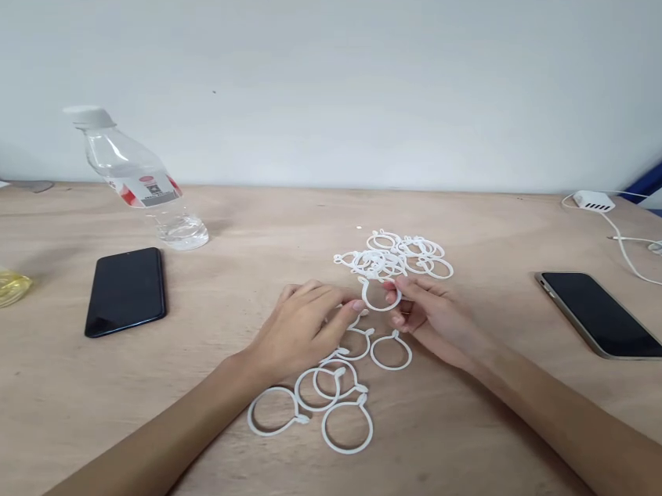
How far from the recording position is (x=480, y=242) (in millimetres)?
410

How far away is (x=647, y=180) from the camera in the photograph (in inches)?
20.82

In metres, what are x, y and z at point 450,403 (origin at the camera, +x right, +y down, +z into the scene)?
(0.112, 0.193, 0.212)

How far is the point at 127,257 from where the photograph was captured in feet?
1.456

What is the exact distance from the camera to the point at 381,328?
27.3 cm

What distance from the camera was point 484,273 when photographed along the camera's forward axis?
349 millimetres

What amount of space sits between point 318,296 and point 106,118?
31.1 centimetres

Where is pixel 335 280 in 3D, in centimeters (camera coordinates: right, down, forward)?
(0.8, 6.1, 34.3)

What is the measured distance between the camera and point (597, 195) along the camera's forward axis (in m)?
0.513

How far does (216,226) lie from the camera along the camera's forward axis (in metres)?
0.443

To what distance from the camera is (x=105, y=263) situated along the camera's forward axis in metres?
0.451

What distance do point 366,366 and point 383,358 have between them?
0.070ft

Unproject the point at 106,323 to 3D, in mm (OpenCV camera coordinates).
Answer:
(-387, 174, 435)

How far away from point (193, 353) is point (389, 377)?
207 mm

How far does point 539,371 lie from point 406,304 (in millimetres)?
127

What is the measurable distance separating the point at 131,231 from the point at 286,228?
27.2cm

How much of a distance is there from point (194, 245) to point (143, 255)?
11.7cm

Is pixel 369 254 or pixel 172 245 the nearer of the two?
pixel 369 254

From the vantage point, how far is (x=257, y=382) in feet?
0.650

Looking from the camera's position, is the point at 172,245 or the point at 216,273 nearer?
the point at 216,273
